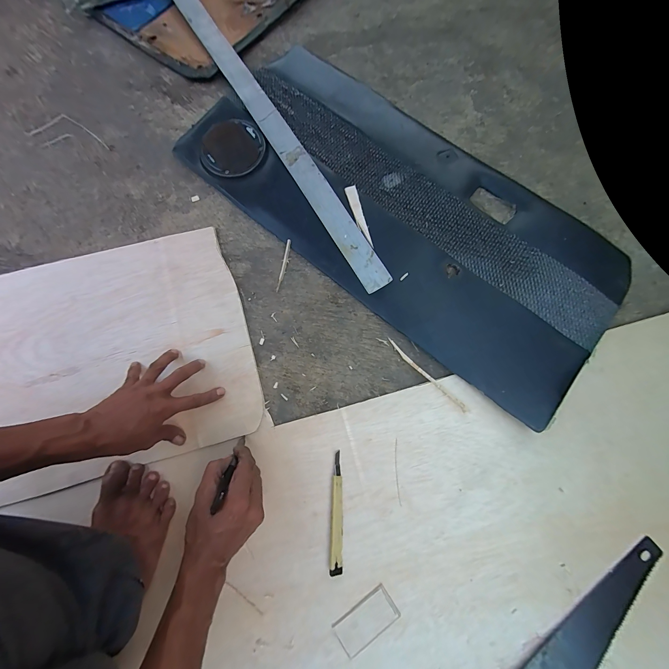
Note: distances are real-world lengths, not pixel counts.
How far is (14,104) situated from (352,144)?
0.68m

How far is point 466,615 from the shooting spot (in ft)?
1.33

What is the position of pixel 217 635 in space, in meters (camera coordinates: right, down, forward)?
(-0.161, 0.414, 0.395)

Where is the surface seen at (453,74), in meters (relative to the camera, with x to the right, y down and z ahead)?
(0.259, -0.564, 0.623)

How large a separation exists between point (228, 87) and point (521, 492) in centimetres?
92.6

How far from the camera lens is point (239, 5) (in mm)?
637

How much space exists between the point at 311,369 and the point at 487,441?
0.994 ft

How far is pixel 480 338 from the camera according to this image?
1.611ft

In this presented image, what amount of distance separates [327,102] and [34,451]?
0.72m

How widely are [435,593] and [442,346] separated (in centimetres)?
36.3

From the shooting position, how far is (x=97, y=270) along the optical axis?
497mm

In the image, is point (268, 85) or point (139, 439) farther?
point (268, 85)

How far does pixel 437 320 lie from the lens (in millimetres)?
503

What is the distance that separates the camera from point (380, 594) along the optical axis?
0.41m

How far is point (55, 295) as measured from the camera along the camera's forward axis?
48.3cm

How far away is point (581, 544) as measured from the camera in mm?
424

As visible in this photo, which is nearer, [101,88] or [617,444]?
[617,444]

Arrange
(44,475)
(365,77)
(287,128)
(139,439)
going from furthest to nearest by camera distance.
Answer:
(365,77) → (287,128) → (44,475) → (139,439)

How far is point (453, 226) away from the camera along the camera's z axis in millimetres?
521

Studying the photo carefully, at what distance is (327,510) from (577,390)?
442 millimetres

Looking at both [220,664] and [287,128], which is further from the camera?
[287,128]

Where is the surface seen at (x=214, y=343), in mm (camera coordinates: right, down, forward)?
(-202, 16, 483)

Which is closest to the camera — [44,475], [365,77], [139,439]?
[139,439]
